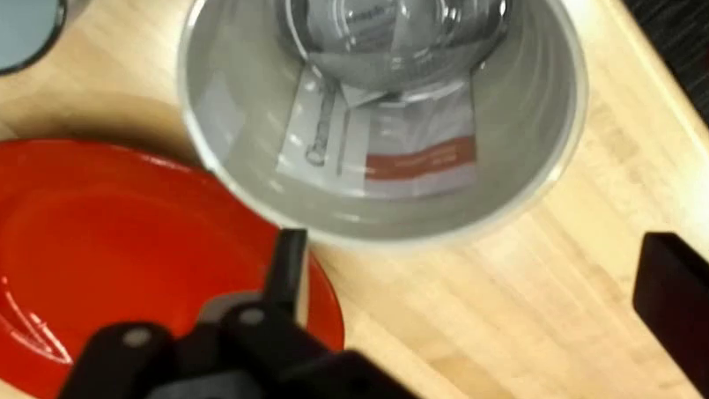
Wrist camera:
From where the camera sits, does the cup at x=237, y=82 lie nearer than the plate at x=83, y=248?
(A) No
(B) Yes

B

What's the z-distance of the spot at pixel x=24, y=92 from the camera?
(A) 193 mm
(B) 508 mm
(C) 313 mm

C

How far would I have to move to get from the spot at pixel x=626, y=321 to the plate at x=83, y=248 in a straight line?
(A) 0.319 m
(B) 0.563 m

A

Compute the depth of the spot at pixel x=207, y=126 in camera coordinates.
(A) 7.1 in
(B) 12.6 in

A

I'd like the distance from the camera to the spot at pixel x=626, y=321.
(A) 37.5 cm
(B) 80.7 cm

A

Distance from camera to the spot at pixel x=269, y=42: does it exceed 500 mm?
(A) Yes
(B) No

B

